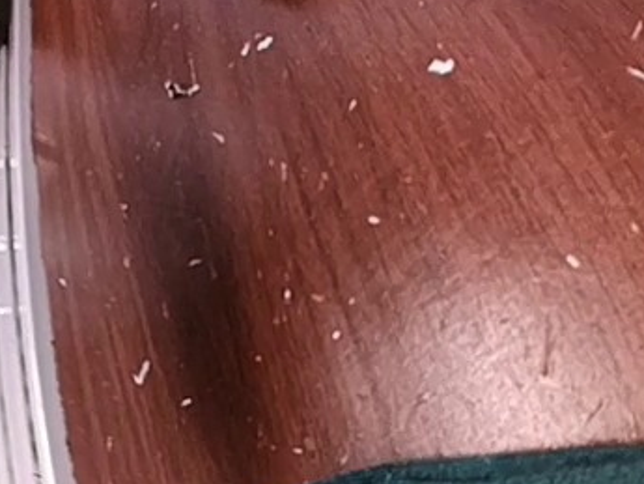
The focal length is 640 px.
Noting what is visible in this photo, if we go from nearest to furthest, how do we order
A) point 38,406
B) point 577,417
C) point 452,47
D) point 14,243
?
point 577,417, point 452,47, point 38,406, point 14,243

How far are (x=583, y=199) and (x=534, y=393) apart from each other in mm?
26

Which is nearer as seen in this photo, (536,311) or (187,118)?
(536,311)

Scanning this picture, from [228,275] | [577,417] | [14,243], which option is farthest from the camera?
[14,243]

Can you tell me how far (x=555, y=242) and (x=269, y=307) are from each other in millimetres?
58

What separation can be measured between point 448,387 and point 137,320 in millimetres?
94

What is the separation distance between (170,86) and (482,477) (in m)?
0.128

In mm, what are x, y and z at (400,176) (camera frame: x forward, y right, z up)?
(103, 13, 11)

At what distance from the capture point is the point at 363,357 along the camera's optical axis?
0.333 feet

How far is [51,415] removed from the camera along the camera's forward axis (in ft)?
0.626

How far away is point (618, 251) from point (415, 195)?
0.035 meters

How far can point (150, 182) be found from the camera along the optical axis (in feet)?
0.531

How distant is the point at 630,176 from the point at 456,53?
1.44 inches

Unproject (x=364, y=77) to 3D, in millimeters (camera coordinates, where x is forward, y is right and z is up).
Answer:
(112, 8, 30)

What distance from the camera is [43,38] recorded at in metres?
0.266

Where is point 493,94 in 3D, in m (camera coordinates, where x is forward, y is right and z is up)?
(0.092, 0.026, 0.023)

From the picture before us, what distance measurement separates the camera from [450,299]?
92 millimetres

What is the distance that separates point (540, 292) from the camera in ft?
0.268

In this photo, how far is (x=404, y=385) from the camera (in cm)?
9.5

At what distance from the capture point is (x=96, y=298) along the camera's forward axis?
0.175 meters

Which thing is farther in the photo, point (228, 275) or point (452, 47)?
point (228, 275)

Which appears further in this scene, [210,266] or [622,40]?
[210,266]

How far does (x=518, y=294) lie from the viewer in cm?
8.4
